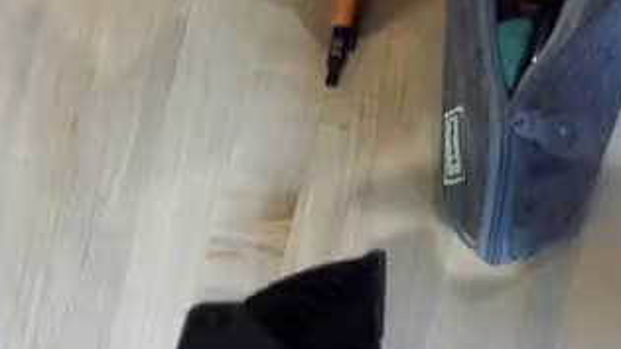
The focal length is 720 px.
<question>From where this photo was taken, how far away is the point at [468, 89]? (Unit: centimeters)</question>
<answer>33.1 cm.</answer>
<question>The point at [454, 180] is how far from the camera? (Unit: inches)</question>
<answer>14.1 in.</answer>
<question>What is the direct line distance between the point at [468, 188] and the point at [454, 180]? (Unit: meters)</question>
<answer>0.020 m.</answer>
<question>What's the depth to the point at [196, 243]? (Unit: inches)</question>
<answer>16.9 in.</answer>
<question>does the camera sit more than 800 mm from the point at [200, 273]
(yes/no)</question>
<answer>No.</answer>
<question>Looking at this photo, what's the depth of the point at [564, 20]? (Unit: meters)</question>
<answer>0.317 m.</answer>
